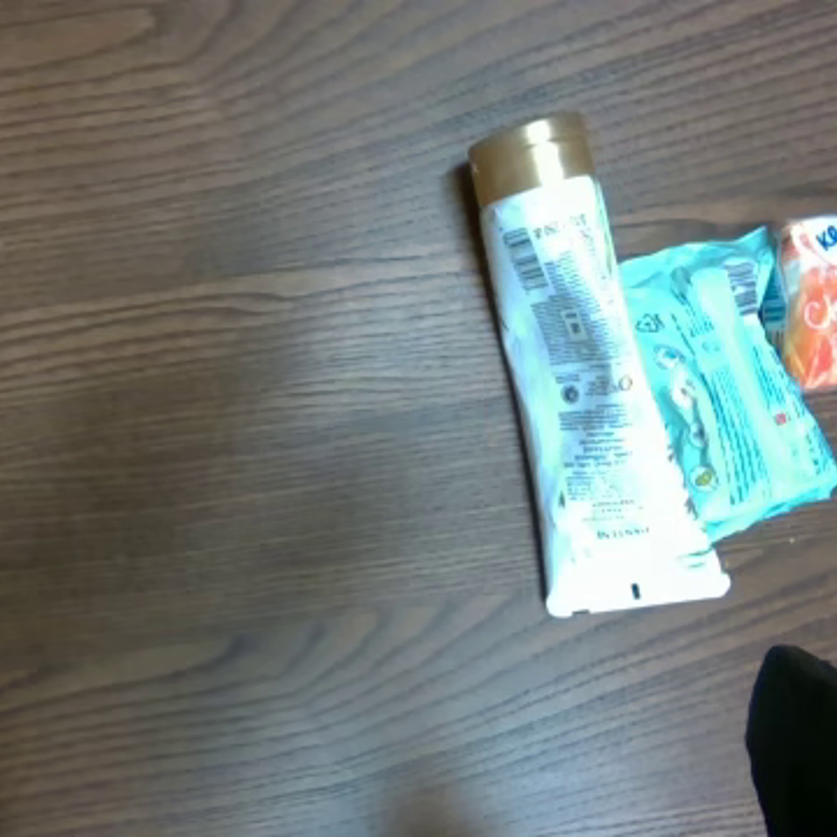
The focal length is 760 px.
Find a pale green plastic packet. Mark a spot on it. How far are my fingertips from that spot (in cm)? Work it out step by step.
Where the fingertips would meet: pixel (329, 687), depth ≈ 9.5 cm
Pale green plastic packet: pixel (756, 461), depth ≈ 31.8 cm
Ahead = object depth - fingertip depth = 31.8 - 9.5 = 22.3 cm
Right of the fingertips ≈ 17.8 cm
Down from the fingertips ≈ -1.6 cm
Distance = √(ahead² + right² + down²) = √(22.3² + 17.8² + (-1.6)²) = 28.6 cm
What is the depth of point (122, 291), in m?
0.34
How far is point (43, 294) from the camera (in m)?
0.34
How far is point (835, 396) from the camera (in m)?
0.35
